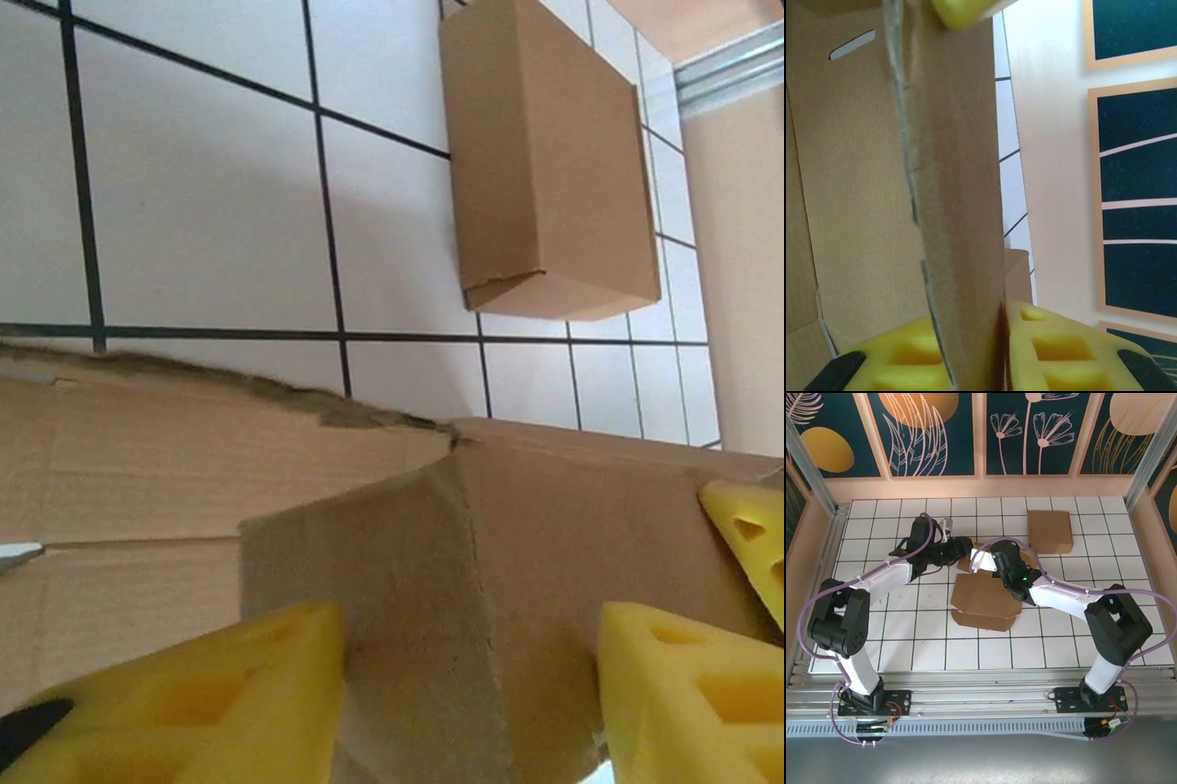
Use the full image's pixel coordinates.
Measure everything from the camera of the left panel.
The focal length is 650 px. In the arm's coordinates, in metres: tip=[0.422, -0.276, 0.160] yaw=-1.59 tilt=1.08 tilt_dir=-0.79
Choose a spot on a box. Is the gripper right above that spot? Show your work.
Box: at (494, 555)
Spot straight below the gripper: (466, 630)
Offset right in the picture ≈ -0.003 m
Offset up in the picture ≈ 0.011 m
Picture right, in the arm's axes = (cos(yaw), sin(yaw)) = (cos(-1.59), sin(-1.59)) = (-0.019, -1.000)
Picture up, in the arm's axes = (-sin(yaw), cos(yaw)) = (1.000, -0.019)
Move = offset right · picture right + offset up · picture up = -0.003 · (-0.019, -1.000) + 0.011 · (1.000, -0.019) = (0.011, 0.003) m
Goal = tip + move = (0.422, -0.276) + (0.011, 0.003) = (0.433, -0.273) m
Length of the move = √(0.011² + 0.003²) = 0.011 m
Lined up (within 0.02 m)? 0.011 < 0.02, so yes
